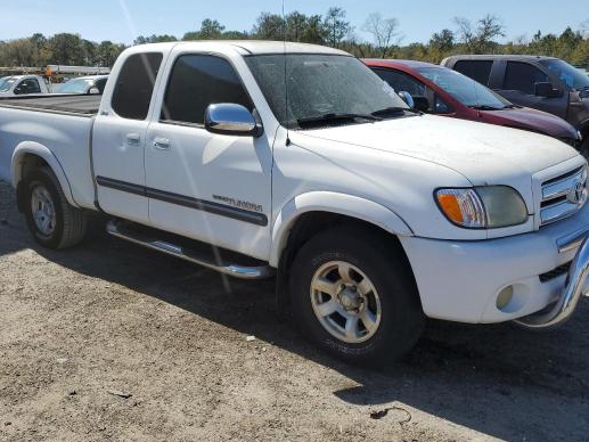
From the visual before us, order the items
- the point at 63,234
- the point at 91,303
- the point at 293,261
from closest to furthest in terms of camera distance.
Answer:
the point at 293,261 < the point at 91,303 < the point at 63,234

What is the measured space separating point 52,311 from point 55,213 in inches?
60.1

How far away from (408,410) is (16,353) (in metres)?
2.54

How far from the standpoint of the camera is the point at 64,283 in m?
5.22

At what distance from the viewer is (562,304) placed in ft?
10.8

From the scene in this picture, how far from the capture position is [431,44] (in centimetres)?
5061

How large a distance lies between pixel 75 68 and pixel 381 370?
90.1ft

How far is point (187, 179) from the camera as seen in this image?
171 inches

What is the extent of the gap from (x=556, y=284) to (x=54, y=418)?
9.30ft

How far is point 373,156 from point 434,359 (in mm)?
1412

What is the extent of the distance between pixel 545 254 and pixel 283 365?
1684mm

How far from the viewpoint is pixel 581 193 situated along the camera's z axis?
392 cm

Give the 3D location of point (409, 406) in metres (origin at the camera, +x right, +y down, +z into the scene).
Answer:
(0.63, 1.02, 3.39)

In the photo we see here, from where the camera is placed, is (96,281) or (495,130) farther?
(96,281)

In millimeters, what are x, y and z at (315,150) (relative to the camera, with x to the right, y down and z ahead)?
(124, -427, 3667)

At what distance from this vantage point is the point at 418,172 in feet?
10.8

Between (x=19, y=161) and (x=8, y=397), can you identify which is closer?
(x=8, y=397)

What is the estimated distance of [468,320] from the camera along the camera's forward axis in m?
3.27

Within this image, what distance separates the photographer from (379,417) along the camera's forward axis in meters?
3.28

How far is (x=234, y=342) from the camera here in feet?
13.6

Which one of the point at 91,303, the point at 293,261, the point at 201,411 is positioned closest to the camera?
the point at 201,411

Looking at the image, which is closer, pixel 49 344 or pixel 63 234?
pixel 49 344

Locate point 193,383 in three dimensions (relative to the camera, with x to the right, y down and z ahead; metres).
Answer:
(-0.61, 0.97, 3.61)
